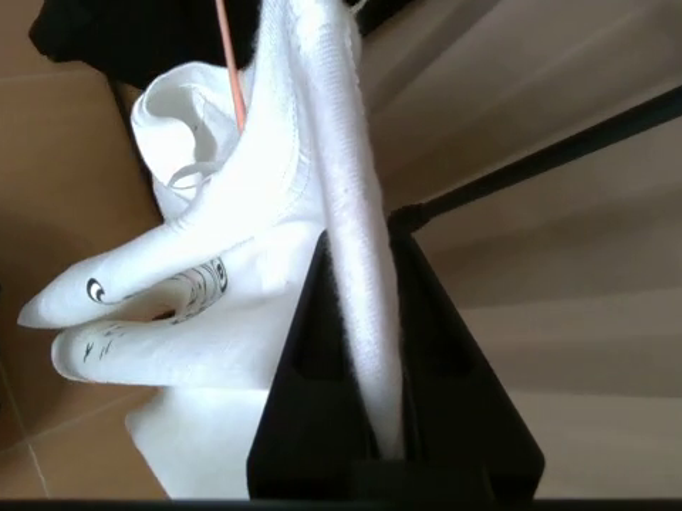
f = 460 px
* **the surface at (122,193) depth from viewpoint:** 111.9 cm
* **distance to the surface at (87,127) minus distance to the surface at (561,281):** 37.0 cm
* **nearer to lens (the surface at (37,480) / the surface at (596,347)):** the surface at (596,347)
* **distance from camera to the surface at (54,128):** 106.4 cm
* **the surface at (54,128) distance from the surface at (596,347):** 122.0 cm
